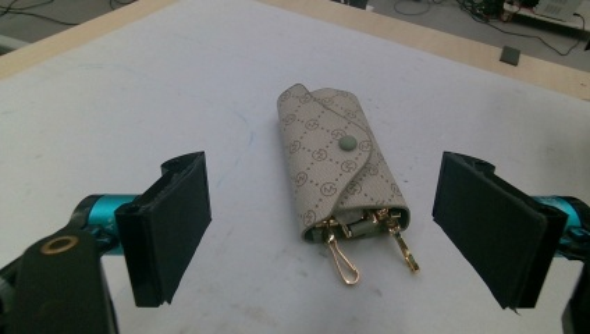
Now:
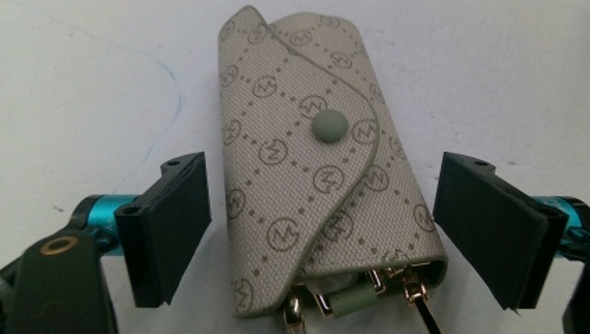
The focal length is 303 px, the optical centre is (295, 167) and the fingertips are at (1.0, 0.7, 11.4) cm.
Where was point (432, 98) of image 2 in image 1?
[401, 138]
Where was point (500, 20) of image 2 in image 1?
[443, 95]
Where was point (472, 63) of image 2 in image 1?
[425, 120]
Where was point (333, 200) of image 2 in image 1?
[351, 175]
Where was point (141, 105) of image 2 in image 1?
[228, 135]
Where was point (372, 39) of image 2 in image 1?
[365, 104]
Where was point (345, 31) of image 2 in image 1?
[350, 99]
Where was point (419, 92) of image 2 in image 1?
[394, 135]
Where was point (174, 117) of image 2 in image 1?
[249, 143]
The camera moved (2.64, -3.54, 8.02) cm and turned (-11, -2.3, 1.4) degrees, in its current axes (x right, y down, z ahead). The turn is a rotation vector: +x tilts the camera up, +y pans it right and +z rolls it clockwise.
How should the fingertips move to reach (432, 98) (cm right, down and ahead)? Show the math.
Match in image 1: (401, 138)
Lens distortion: small
Without the rotation = (401, 138) rotated by (11, 2.3, -1.4) degrees = (418, 74)
Disparity in y = 74 - 98 = -24 px
Pixels from centre = 74 - 167 = -93 px
Depth = (focal length × move down - pixels from centre × move ahead) / disparity = (303 × (-3.54) - (-93) × 8.02) / (-24) = (-1072.62 - (-745.86)) / (-24) = -326.76 / (-24) = 13.6 cm
Right of the camera = (x - centre x) × depth / focal length = (432 - 295) × 13.6 / 303 = 6.1 cm
Down from the camera = (y - centre y) × depth / focal length = (98 - 167) × 13.6 / 303 = -3.1 cm
Offset = (right, down, depth) - fingertips = (6.1, -3.1, 13.6) - (1.0, 0.7, 11.4) = (5.1, -3.8, 2.2) cm
Is that point where the fingertips would close? no
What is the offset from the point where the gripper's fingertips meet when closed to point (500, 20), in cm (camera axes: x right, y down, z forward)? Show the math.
Match in image 1: (443, 95)
Lens distortion: small
Without the rotation = (443, 95) rotated by (11, 2.3, -1.4) degrees = (467, 23)
Disparity in x = 467 - 500 = -33 px
Pixels from centre = 467 - 295 = 172 px
Depth = (focal length × move right - pixels from centre × move ahead) / disparity = (303 × 2.64 - 172 × 8.02) / (-33) = (799.92 - 1379.44) / (-33) = -579.52 / (-33) = 17.6 cm
Right of the camera ≈ 12.1 cm
Down from the camera ≈ -8.6 cm
Offset = (right, down, depth) - fingertips = (12.1, -8.6, 17.6) - (1.0, 0.7, 11.4) = (11.1, -9.3, 6.2) cm
Is that point where the fingertips would close? no
